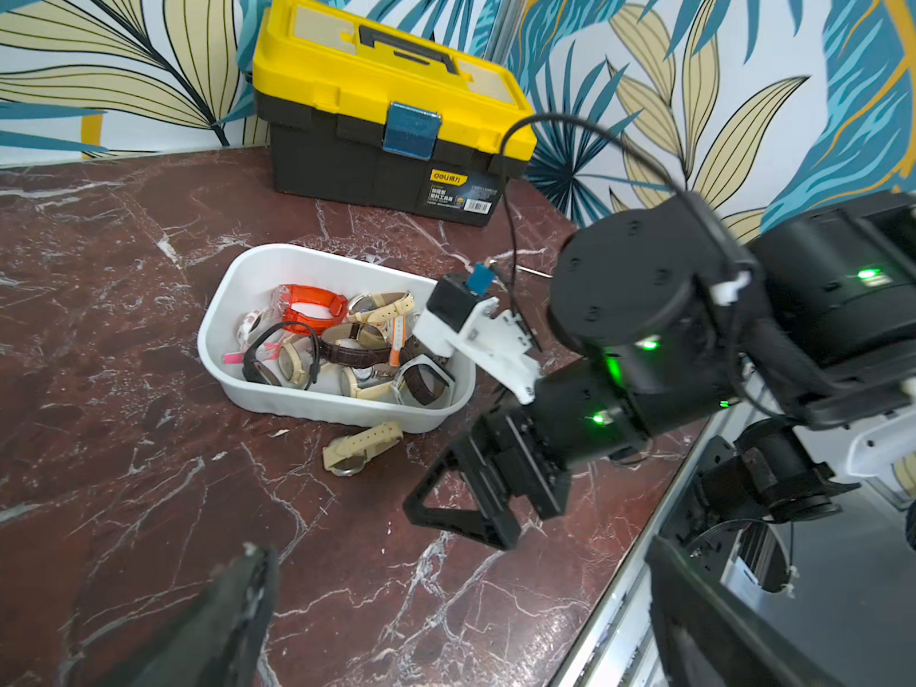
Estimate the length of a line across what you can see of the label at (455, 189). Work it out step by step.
True size ≈ 11.0 cm
Edges: (428, 185), (496, 196)
Apparent size = √((496 - 428)² + (196 - 185)²) = 69 px
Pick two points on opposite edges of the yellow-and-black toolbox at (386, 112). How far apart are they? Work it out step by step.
True size ≈ 34.7 cm
Edges: (255, 88), (535, 139)
Apparent size = √((535 - 255)² + (139 - 88)²) = 285 px
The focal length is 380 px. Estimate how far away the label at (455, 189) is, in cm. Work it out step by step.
Distance from the camera = focal length × true size / apparent size = 380 × 11.0 / 69 = 60.6 cm
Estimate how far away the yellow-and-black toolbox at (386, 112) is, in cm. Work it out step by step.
Distance from the camera = focal length × true size / apparent size = 380 × 34.7 / 285 = 46.3 cm
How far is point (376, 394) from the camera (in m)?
0.383
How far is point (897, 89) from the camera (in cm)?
46.1
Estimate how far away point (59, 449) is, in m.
0.296
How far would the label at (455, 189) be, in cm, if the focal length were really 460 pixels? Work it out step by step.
Distance from the camera = focal length × true size / apparent size = 460 × 11.0 / 69 = 73.3 cm
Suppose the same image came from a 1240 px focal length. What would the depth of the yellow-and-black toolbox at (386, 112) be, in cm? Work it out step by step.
Distance from the camera = focal length × true size / apparent size = 1240 × 34.7 / 285 = 151.0 cm
